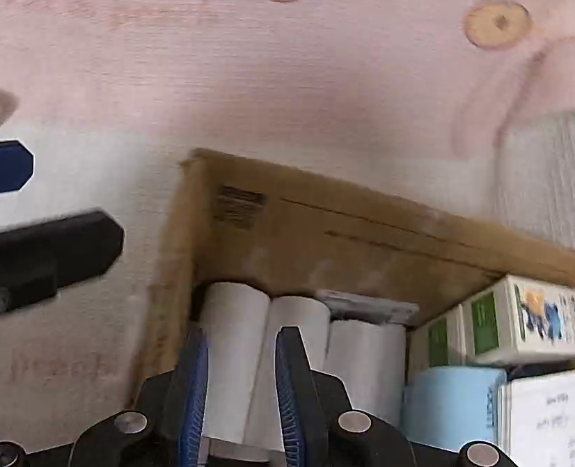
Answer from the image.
<question>Find a brown cardboard box. Give the pixel, then the depth in centimeters.</question>
<answer>x=375, y=237, 23.5 cm</answer>
<question>Which lies at the greater depth: the point at x=138, y=430 or the point at x=390, y=42? Tell me briefly.</question>
<answer>The point at x=390, y=42, by depth.</answer>
<question>What's the distance between the point at x=262, y=73 and the light blue pack at pixel x=447, y=402? Tell me briefly.</question>
<answer>Somewhere around 34.0 cm.</answer>
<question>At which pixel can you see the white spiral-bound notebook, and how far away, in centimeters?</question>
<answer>I'd need a view that shows the white spiral-bound notebook, and this one doesn't.</answer>
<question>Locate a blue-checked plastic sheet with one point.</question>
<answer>I can't tell, because I don't see any blue-checked plastic sheet.</answer>
<question>distance camera the point at x=120, y=215
Tell me briefly.</question>
<answer>35.4 cm from the camera.</answer>
